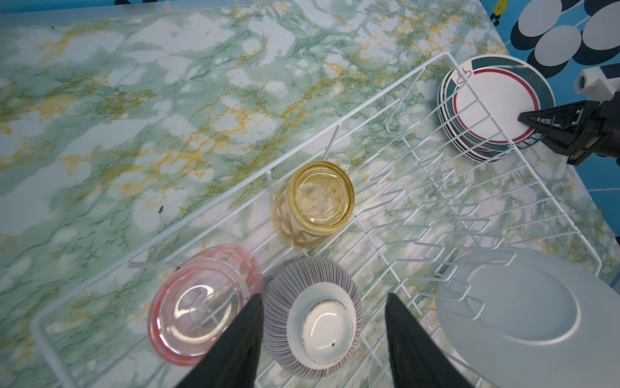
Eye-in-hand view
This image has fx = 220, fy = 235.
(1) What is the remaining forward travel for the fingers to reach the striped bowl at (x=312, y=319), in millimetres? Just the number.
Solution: 61
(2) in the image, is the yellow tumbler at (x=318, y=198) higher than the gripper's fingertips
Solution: yes
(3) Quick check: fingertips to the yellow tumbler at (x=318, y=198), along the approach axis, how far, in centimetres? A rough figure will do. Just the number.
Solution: 11
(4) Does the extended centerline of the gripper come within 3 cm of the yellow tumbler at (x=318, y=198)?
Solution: yes
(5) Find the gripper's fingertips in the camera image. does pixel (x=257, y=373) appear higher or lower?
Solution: lower
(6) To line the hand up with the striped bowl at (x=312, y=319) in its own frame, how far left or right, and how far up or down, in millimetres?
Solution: 9 left / 105 down
